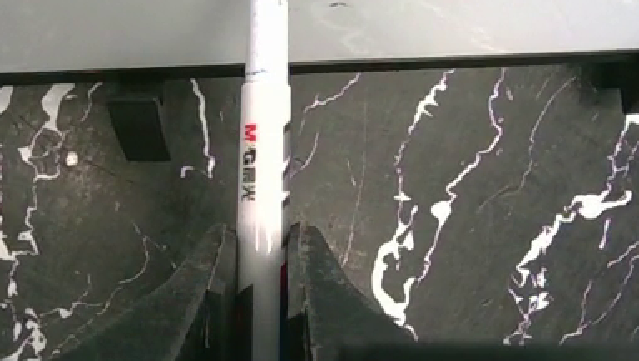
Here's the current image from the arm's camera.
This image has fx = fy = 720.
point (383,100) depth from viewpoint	236 mm.
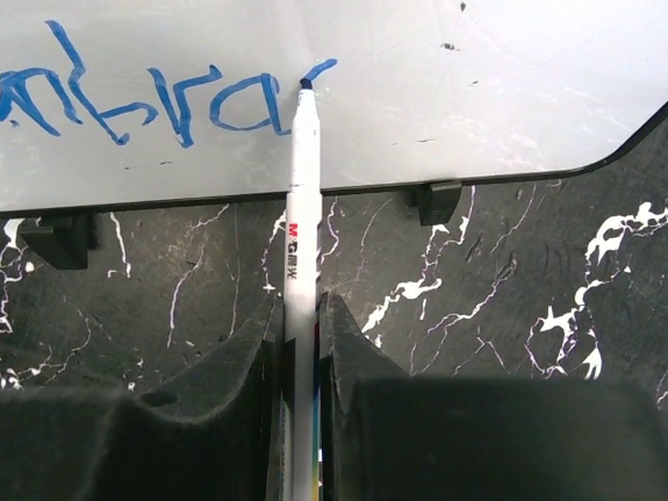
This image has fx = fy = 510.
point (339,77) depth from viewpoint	138 mm.
